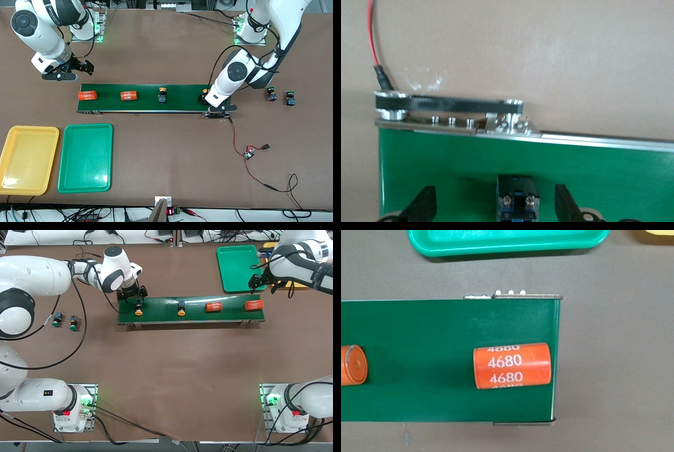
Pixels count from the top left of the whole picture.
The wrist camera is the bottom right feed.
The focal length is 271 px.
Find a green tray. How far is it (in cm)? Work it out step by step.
Location: (508, 231)
Endpoints: (407, 234), (608, 234)
Apparent size = 608 − 407 = 201 px
Physical size ≈ 24.9 cm
Depth = focal length × physical size ÷ apparent size = 271 × 24.9 ÷ 201 = 33.6 cm
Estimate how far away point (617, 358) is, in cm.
39.1
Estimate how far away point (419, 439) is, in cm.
42.4
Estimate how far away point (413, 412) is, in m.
0.336
